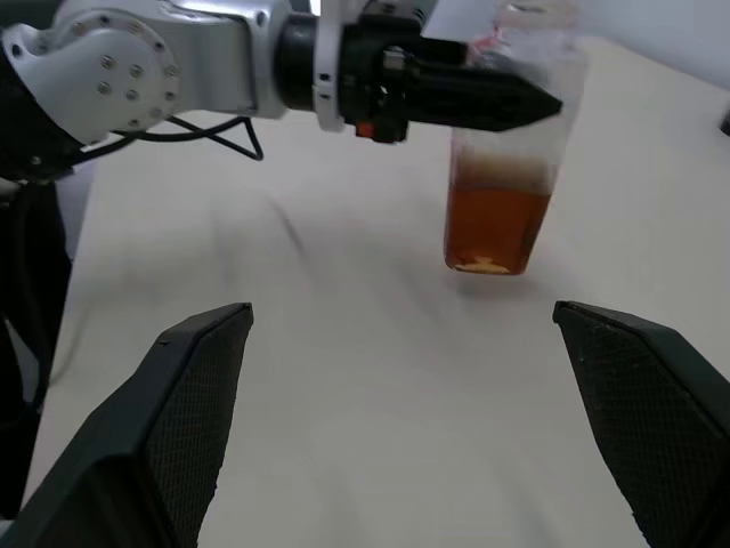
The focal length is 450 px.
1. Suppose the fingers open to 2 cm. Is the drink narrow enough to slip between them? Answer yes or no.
no
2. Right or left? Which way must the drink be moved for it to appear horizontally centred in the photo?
left
